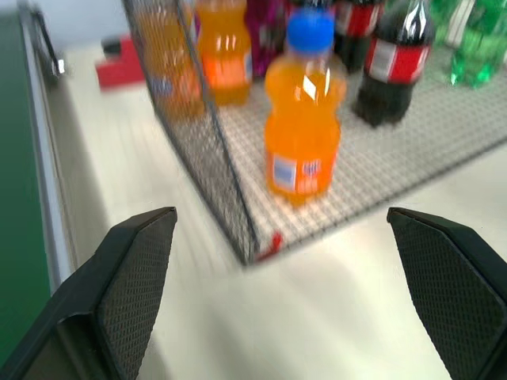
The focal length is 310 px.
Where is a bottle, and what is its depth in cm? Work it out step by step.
Position in the image: (305, 119)
Edge pixels: (271, 104), (337, 112)
Size in pixels = sqrt((337 - 271)^2 + (112 - 104)^2) = 66 px
Actual size ≈ 5.0 cm
Depth = focal length * actual size / size in pixels = 310 * 5.0 / 66 = 23.5 cm
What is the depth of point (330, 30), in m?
0.194
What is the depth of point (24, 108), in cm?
30.4
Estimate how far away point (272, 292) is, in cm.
24.5
